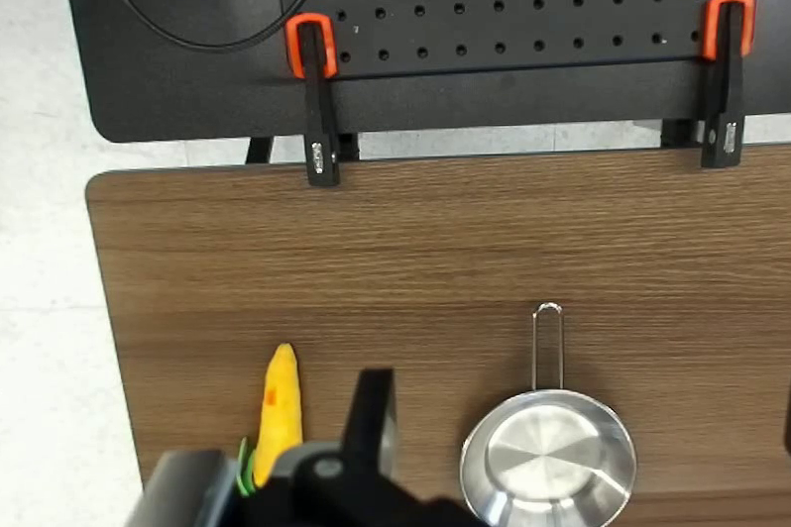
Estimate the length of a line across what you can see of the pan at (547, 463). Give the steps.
Actual size ≈ 12.1 cm
Opposite edges: (500, 403), (636, 474)
Size in pixels = √((636 − 500)² + (474 − 403)²) = 153 px
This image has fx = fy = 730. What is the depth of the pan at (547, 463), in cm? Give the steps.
Distance from the camera = focal length × actual size ÷ size in pixels = 730 × 12.1 ÷ 153 = 57.7 cm
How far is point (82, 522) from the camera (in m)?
1.471
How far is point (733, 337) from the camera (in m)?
0.550
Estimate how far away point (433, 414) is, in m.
0.575
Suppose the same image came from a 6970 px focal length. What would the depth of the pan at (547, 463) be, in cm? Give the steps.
Distance from the camera = focal length × actual size ÷ size in pixels = 6970 × 12.1 ÷ 153 = 551.2 cm
